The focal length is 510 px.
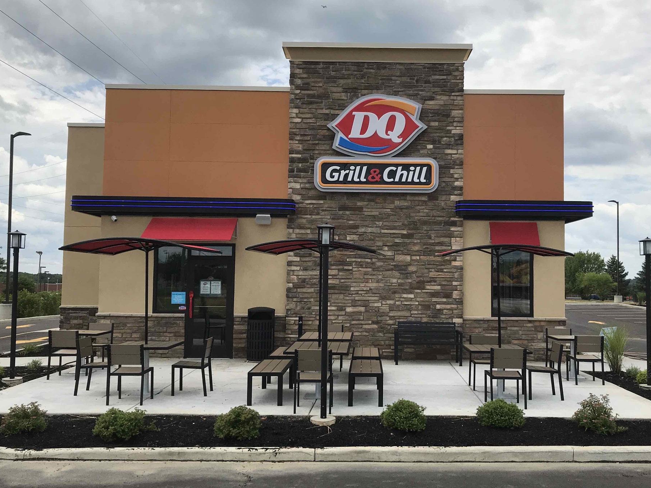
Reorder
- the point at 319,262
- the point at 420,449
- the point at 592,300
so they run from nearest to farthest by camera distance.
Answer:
the point at 420,449 → the point at 319,262 → the point at 592,300

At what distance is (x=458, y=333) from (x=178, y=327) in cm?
723

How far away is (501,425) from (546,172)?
8.55 meters

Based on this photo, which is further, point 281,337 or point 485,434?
point 281,337

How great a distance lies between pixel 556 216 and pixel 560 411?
249 inches

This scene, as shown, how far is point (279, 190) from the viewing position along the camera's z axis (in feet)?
45.3

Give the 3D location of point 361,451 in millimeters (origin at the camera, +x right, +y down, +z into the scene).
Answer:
(467, 2702, 6651)

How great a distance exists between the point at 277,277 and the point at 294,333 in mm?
1535

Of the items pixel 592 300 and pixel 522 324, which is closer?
pixel 522 324

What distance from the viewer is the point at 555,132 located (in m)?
13.8

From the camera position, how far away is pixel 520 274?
13.7 meters

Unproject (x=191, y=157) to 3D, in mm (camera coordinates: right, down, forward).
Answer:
(-3646, -2353, 13888)

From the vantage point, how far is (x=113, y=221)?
44.6 feet

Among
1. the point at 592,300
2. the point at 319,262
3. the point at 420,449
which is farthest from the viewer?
the point at 592,300

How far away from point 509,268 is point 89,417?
10.5 metres

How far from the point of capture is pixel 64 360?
13103 mm

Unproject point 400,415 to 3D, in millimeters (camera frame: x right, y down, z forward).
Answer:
(1059, 2419, 7232)

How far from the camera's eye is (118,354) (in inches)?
349

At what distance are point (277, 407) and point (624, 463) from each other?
199 inches

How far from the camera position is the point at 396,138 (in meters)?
13.7

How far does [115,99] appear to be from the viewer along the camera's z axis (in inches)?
546

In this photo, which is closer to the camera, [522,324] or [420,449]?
[420,449]

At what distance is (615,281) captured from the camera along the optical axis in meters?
66.2
